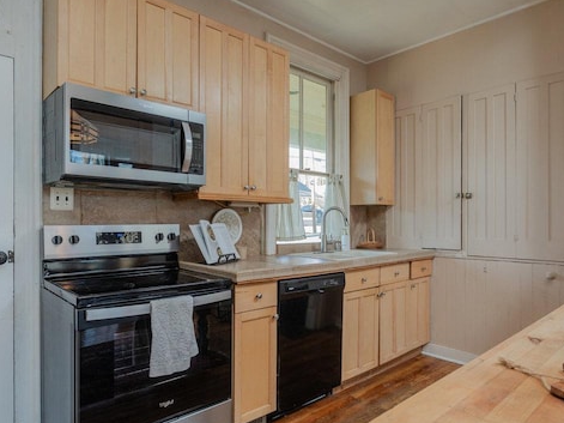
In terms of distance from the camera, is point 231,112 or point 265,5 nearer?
point 231,112

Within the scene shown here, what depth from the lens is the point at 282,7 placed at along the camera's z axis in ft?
9.86

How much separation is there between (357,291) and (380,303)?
33cm

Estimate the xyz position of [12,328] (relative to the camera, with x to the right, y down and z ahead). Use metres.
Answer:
(-1.37, 0.60, 1.87)

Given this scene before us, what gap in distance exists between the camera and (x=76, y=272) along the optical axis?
197 centimetres

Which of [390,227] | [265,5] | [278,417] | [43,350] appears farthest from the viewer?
[390,227]

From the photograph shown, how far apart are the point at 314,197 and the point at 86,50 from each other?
2216mm

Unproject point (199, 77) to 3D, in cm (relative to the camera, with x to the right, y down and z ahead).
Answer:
(-50, -80, 228)

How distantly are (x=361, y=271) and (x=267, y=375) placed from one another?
1029 mm

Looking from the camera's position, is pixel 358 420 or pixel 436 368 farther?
pixel 436 368

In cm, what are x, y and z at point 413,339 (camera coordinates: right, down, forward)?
(113, 111, 334)

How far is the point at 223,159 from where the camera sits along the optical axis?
7.78ft

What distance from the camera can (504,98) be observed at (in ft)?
10.5

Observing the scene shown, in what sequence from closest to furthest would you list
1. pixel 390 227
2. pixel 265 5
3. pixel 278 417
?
pixel 278 417 → pixel 265 5 → pixel 390 227

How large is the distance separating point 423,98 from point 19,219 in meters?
3.40

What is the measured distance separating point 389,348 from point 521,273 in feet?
3.85

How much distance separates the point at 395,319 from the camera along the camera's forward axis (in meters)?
3.15

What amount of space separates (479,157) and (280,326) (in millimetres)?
2273

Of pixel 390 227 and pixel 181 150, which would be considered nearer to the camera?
pixel 181 150

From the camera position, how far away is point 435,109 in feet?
11.8

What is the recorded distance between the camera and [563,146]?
2908mm

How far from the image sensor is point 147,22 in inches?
80.8

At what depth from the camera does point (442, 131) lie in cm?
355
